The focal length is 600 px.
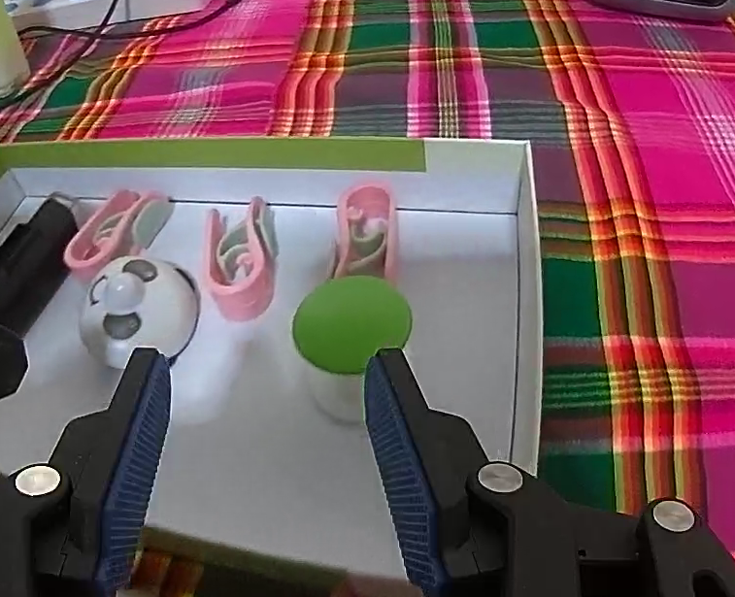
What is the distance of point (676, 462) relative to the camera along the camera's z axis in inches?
6.27

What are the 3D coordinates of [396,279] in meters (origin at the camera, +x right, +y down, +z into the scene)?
(0.009, -0.006, 0.195)

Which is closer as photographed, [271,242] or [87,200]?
[271,242]

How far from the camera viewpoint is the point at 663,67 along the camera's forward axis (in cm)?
28.3

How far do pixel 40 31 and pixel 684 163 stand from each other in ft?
1.547

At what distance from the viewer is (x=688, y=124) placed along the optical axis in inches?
9.88

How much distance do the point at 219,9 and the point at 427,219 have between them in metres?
0.259

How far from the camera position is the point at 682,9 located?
0.993ft

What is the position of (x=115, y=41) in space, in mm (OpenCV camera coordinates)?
(-179, -184, 374)

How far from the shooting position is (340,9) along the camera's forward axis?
35.8 cm

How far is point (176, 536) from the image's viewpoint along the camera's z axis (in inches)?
5.03

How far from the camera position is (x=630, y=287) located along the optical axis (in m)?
0.200

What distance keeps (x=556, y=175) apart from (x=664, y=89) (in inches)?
3.89

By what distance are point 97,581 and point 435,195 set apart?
0.184 metres

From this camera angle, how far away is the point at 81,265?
207mm

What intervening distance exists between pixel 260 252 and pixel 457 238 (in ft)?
0.238

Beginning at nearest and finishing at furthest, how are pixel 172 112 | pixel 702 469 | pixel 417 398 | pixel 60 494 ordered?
1. pixel 60 494
2. pixel 417 398
3. pixel 702 469
4. pixel 172 112

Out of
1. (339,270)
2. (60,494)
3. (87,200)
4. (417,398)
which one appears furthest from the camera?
(87,200)

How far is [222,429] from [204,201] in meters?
0.106

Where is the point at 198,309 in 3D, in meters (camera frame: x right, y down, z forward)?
(-0.061, 0.004, 0.211)

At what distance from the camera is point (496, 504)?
7.9cm

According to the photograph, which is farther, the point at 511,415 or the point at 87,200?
the point at 87,200

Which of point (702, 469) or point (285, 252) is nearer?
point (702, 469)
